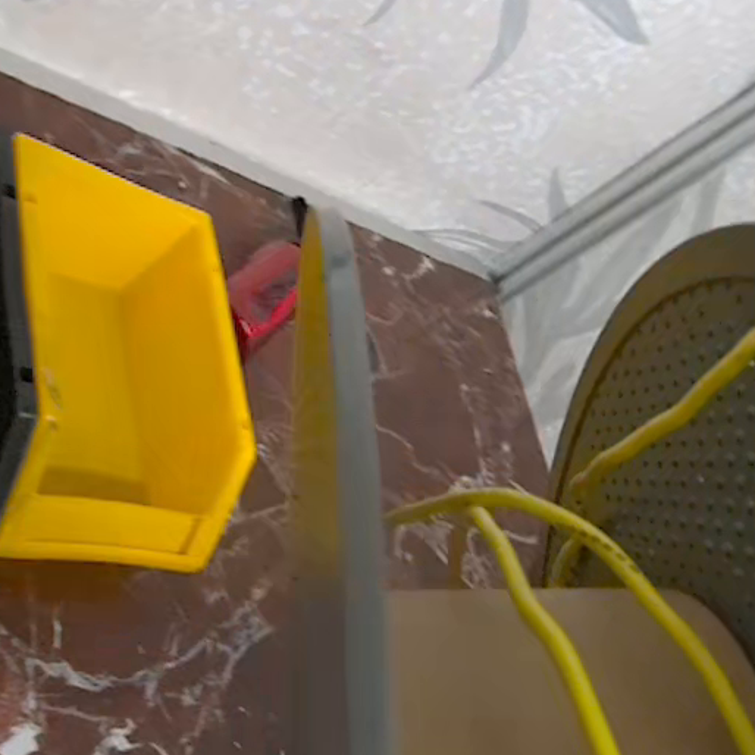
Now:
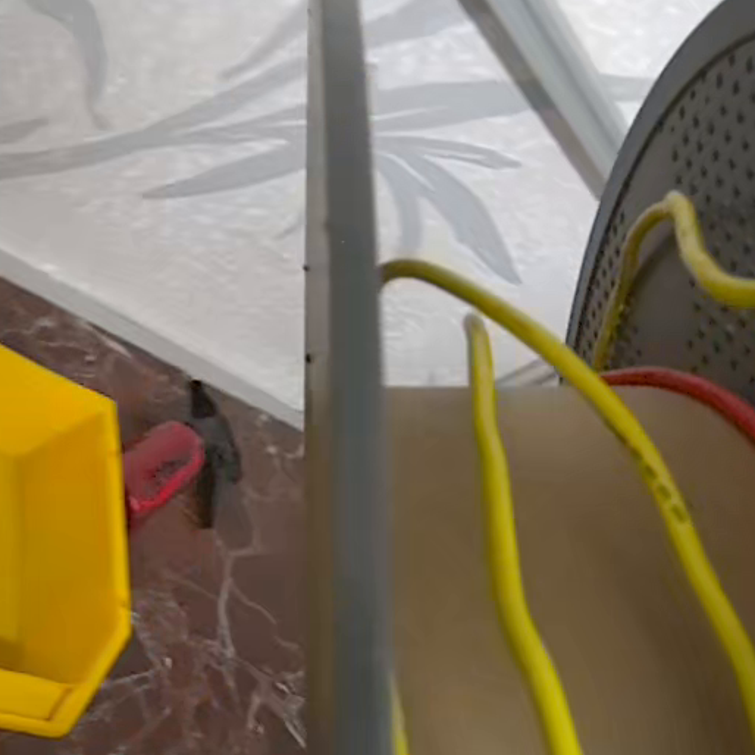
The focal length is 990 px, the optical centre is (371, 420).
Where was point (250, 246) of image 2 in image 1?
[338, 38]
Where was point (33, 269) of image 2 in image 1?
[110, 97]
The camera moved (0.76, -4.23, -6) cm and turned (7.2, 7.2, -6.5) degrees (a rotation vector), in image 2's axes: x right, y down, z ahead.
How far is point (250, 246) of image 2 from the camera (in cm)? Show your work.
Match in image 1: (338, 38)
Lens distortion: small, but non-square pixels can throw off triangulation
Estimated depth ≈ 78.7 cm
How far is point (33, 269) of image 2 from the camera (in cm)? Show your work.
Match in image 1: (110, 97)
Lens distortion: small, but non-square pixels can throw off triangulation
Estimated depth ≈ 73.9 cm
